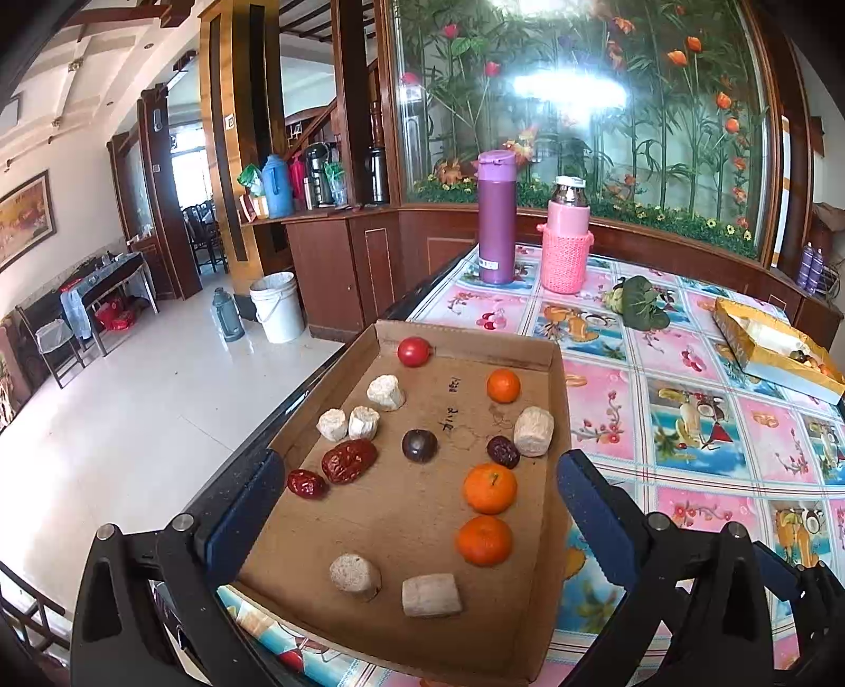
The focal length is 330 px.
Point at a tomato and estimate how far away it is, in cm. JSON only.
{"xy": [415, 349], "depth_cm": 33.9}
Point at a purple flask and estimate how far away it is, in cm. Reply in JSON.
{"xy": [497, 165], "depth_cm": 41.9}
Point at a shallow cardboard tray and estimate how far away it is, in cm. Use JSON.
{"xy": [400, 516], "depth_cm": 20.6}
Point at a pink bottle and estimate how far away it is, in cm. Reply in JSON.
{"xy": [567, 237], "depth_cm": 43.0}
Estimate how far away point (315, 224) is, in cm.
144.2
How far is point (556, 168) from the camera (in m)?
1.121
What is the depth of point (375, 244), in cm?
148.7
